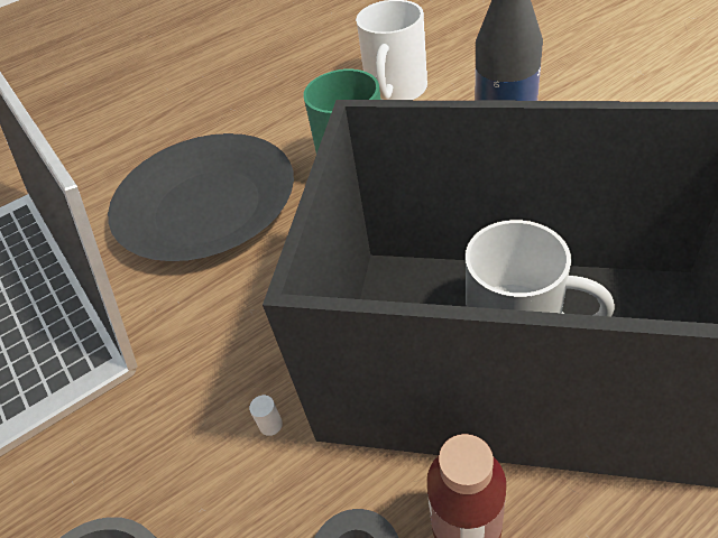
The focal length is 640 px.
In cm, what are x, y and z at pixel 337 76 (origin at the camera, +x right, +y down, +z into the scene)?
(-2.2, -19.5, 65.0)

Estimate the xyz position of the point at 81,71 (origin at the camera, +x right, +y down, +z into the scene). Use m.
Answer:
(-0.394, -0.282, 0.919)

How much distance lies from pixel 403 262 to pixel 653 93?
1.224 feet

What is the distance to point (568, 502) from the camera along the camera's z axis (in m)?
0.435

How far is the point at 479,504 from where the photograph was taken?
0.361 meters

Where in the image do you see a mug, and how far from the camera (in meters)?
[394,47], 0.715 meters

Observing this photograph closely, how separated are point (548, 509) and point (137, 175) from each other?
53.2cm

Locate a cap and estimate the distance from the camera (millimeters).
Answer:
(266, 415), 477 millimeters

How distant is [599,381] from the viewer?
360 millimetres

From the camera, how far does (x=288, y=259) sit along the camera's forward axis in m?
0.386

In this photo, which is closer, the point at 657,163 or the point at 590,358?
the point at 590,358

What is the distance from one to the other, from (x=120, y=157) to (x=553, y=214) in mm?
514

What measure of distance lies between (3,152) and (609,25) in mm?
787

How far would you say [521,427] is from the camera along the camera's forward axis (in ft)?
1.365

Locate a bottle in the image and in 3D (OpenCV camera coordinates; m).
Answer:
(466, 490), at (0.059, 0.123, 0.353)

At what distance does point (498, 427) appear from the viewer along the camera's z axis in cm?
42.2

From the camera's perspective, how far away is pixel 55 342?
22.58 inches

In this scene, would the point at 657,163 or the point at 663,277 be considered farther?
the point at 663,277

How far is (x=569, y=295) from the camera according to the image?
1.793 ft
